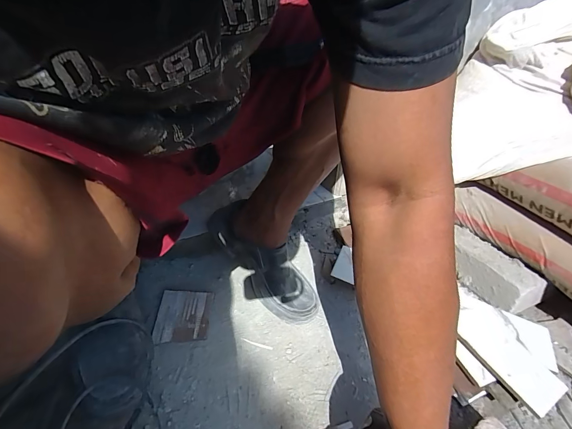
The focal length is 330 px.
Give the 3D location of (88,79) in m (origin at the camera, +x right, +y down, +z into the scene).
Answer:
(-0.123, -0.084, 0.208)

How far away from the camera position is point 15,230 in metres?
0.137

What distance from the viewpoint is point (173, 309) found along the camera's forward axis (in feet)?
1.955

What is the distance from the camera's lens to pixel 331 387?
538 mm

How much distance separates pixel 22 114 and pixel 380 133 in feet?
0.699

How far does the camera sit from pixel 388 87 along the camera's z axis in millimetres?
217

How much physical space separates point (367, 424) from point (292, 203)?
342 mm

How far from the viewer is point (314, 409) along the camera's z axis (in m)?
0.510

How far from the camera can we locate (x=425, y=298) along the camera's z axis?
0.859 feet

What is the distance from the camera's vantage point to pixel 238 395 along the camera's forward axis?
510mm

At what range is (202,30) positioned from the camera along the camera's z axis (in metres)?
0.198

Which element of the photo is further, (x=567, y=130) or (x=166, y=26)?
(x=567, y=130)

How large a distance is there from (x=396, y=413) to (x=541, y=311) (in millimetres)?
624

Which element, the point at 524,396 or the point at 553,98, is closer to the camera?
the point at 524,396

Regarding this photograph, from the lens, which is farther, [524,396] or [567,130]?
[567,130]

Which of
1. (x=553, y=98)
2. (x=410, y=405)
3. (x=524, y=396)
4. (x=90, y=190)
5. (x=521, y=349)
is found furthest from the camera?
(x=553, y=98)

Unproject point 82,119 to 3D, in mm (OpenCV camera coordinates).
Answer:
(-124, -58, 204)

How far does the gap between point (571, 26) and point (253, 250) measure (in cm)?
84.9

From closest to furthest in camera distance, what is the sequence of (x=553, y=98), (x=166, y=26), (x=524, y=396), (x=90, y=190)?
(x=166, y=26) < (x=90, y=190) < (x=524, y=396) < (x=553, y=98)

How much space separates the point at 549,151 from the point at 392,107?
580 millimetres

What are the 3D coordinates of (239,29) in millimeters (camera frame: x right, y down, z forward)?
(-34, -135, 244)

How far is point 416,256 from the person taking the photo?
0.259 m

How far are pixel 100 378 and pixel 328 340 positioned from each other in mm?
363
